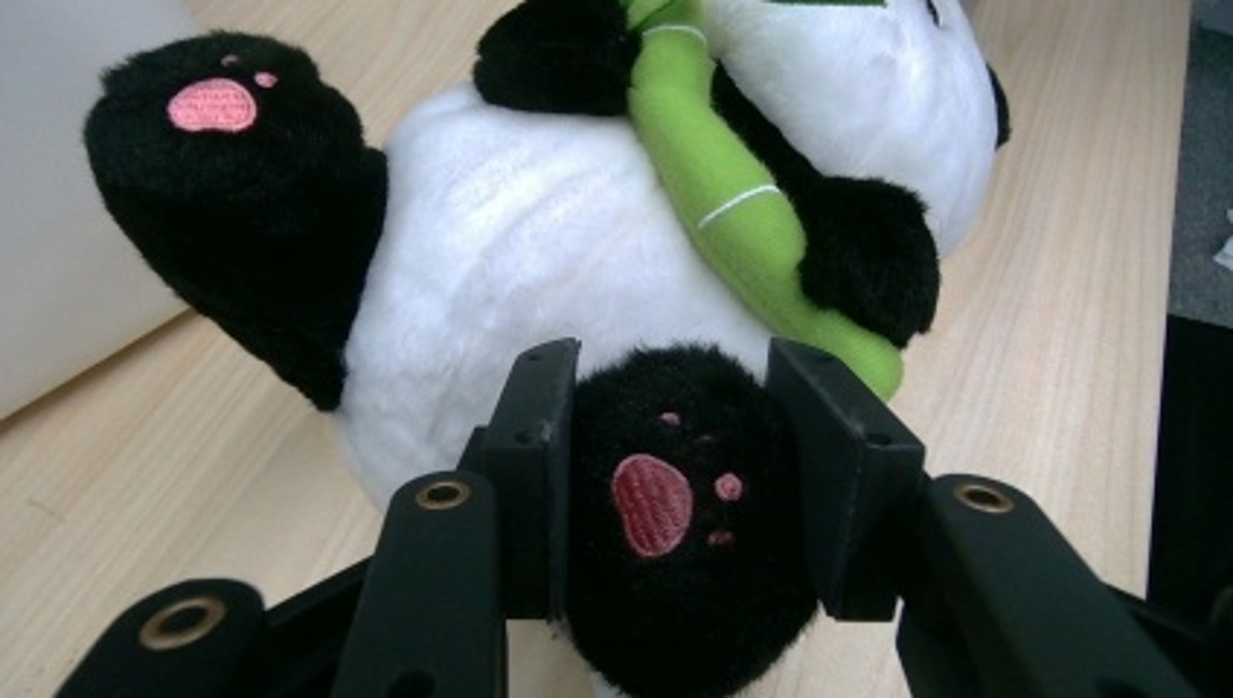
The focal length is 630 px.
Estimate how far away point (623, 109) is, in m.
0.144
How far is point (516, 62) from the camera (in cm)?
14.3
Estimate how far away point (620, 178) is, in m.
0.138
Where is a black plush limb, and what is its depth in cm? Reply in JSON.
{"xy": [559, 50], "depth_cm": 14.1}
